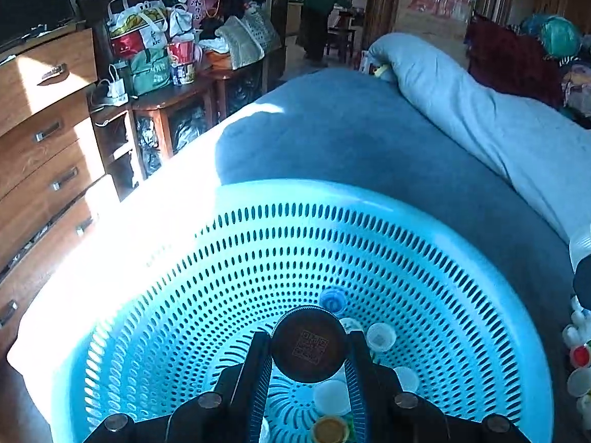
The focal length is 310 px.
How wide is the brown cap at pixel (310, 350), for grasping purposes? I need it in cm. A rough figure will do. Around 3 cm
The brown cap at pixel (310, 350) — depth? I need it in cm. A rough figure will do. Around 11 cm
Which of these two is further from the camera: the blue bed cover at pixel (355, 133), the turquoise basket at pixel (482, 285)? The blue bed cover
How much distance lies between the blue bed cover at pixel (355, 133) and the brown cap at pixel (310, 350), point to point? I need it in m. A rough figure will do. Around 0.64 m
